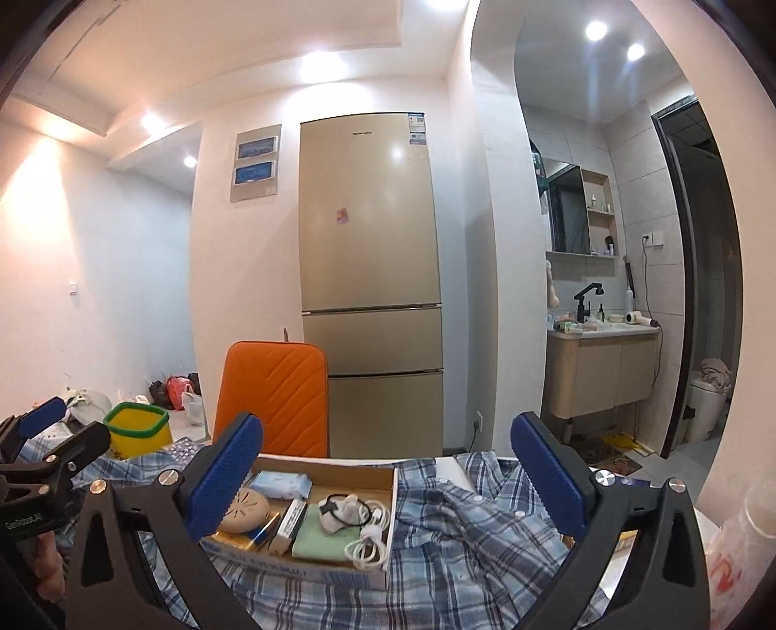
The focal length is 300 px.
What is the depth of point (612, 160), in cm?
144.1
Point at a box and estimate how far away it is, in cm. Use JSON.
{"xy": [370, 482], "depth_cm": 38.5}
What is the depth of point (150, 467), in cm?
33.3
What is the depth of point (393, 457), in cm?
114.6
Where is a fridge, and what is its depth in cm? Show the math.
Pixel: (367, 226)
Edges: (301, 289), (439, 283)
Size in pixels = √((439 − 301)² + (289 − 283)²) = 138 px
Actual size ≈ 50.9 cm
Depth = focal length × actual size ÷ size in pixels = 300 × 50.9 ÷ 138 = 110.7 cm
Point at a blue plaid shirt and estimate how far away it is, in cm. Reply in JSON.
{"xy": [473, 559], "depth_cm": 23.8}
